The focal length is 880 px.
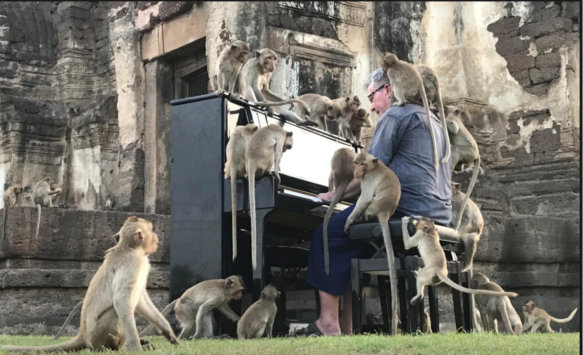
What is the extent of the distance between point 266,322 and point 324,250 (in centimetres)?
60

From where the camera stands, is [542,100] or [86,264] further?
[542,100]

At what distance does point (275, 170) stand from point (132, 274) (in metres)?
1.85

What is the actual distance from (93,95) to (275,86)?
6.94 m

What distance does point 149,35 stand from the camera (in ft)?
39.7

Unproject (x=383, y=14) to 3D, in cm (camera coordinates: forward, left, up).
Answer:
(1131, -118, 210)

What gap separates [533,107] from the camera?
439 inches

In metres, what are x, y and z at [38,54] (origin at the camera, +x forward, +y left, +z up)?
(16.66, 4.82, 2.33)

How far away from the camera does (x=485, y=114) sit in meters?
11.4

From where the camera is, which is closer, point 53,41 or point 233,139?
point 233,139

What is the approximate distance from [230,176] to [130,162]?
674 centimetres

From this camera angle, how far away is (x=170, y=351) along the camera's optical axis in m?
4.19

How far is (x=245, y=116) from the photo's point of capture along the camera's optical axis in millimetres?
6379

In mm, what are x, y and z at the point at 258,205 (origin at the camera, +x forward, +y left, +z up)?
(5656, 215, -184)

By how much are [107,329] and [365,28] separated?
7730 mm

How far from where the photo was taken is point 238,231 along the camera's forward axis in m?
6.02

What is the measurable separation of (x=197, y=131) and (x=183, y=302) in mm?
1234

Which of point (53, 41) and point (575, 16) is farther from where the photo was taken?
point (53, 41)

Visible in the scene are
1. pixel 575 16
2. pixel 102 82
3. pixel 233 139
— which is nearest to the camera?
pixel 233 139

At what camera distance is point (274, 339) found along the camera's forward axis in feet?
17.1

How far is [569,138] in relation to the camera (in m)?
10.7

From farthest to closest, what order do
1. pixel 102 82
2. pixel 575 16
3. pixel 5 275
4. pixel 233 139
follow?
pixel 102 82 > pixel 575 16 > pixel 5 275 > pixel 233 139

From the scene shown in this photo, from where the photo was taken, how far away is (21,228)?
7.84 m
